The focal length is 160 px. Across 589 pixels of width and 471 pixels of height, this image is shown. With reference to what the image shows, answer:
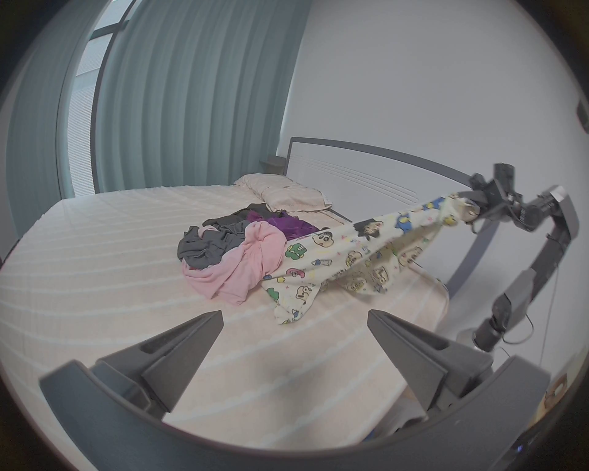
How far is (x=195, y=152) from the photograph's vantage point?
45.68 inches

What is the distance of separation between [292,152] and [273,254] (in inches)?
46.55

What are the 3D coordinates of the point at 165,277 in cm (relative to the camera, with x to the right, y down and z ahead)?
(-33.2, 10.9, 33.4)

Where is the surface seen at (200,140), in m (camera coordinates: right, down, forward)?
(-0.807, -0.822, 1.128)

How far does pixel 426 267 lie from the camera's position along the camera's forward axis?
552mm

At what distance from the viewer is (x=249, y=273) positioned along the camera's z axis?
36.0 cm

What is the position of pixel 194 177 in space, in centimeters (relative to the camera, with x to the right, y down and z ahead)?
(-90.9, -52.7, 126.1)

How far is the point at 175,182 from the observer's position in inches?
46.29

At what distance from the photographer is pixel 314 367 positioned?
0.24 metres

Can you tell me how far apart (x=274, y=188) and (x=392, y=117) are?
0.74 meters

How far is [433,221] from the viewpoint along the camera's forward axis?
0.699ft

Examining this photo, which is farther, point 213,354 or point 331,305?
point 331,305

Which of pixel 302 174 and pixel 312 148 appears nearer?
pixel 312 148

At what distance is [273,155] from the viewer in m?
1.57

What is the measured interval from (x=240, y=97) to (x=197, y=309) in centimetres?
164.4

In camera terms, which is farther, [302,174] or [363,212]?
[302,174]

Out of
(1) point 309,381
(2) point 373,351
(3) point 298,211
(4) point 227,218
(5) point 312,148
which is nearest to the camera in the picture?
(1) point 309,381

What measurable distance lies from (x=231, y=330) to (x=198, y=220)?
0.50 metres

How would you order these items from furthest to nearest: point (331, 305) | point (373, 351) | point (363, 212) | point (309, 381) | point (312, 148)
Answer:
1. point (312, 148)
2. point (363, 212)
3. point (331, 305)
4. point (373, 351)
5. point (309, 381)

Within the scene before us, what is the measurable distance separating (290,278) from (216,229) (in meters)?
0.27

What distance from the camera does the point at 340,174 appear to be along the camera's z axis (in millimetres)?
912

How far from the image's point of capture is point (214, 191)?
3.205 feet

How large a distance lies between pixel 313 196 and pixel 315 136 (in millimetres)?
501
